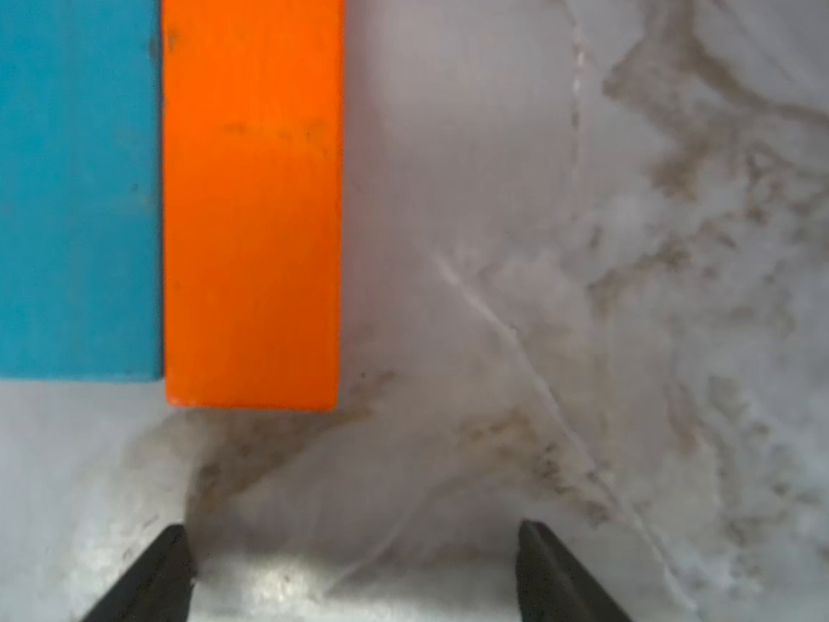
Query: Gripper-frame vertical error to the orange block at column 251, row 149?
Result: It's 7.0 centimeters up in the gripper's frame.
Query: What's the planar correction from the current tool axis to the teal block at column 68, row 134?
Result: Shift 4.8 centimeters left and 7.2 centimeters up.
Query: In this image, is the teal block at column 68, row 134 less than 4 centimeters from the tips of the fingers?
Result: Nope
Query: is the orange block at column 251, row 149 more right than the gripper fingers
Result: Nope
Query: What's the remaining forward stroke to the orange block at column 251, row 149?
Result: I'd say 1.7 centimeters.
